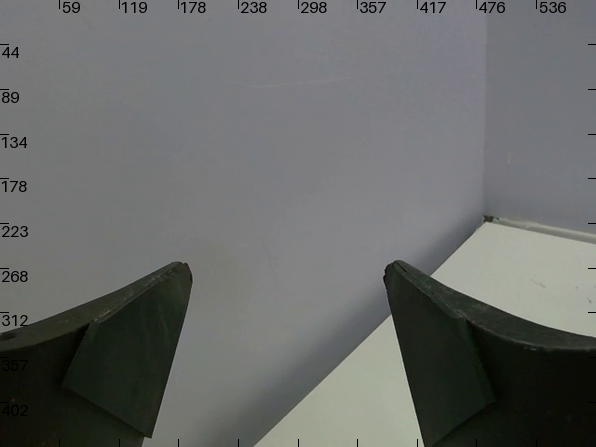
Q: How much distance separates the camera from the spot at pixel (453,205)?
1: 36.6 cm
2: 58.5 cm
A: 2
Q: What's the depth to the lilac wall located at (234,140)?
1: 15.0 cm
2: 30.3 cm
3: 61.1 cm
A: 2
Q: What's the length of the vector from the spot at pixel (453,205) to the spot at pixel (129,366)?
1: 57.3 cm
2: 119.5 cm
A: 1
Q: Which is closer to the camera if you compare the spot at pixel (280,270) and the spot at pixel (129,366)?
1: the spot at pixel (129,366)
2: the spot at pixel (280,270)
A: 1
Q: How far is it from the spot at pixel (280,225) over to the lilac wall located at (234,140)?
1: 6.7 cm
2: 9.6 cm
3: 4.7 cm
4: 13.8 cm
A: 2
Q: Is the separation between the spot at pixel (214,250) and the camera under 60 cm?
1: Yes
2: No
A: 1
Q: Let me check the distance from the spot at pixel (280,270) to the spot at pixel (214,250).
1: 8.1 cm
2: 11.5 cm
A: 1
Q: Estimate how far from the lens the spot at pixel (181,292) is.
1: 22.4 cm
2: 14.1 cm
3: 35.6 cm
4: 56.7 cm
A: 2
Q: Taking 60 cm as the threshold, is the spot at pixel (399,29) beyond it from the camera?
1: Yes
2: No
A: 2
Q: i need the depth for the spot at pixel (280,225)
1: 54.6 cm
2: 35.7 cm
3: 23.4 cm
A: 2
